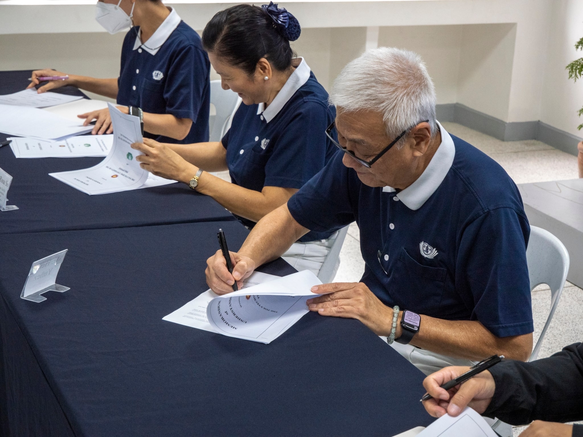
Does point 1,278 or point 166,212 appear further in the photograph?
point 166,212

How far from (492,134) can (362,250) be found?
3.94 m

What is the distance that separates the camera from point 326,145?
1830mm

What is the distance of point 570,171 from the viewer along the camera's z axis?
13.9ft

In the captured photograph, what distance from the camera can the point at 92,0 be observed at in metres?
3.94

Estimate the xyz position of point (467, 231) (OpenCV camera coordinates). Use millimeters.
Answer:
(363, 26, 1212)

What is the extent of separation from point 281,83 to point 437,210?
0.77m

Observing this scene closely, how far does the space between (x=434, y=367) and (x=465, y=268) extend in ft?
1.09

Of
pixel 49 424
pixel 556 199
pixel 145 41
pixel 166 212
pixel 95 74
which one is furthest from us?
pixel 95 74

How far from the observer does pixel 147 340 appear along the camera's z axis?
111cm

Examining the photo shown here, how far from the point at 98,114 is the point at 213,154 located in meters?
0.56

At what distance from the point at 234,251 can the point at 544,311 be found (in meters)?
1.71

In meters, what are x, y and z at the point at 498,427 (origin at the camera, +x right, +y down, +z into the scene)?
(0.47, 0.48, 1.33)

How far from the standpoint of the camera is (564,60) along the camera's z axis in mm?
4566

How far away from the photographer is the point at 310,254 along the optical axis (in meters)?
1.97

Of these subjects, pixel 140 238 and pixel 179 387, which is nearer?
pixel 179 387

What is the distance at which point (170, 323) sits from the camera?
116cm

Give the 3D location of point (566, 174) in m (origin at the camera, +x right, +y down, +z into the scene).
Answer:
(1.95, -0.31, 4.18)

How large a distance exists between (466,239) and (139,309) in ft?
2.26

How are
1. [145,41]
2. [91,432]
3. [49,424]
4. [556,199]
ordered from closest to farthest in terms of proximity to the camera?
1. [91,432]
2. [49,424]
3. [145,41]
4. [556,199]

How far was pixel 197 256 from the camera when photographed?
56.4 inches

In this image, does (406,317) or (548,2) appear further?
(548,2)

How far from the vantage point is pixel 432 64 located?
5328mm
